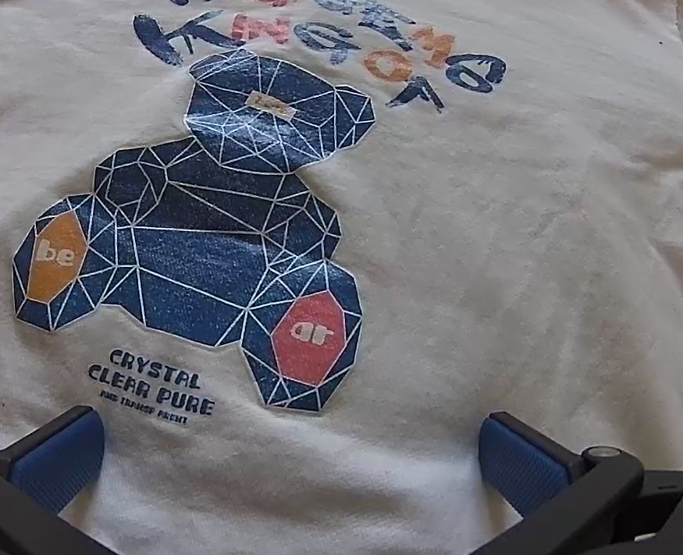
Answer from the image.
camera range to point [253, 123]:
186mm
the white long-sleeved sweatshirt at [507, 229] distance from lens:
179mm
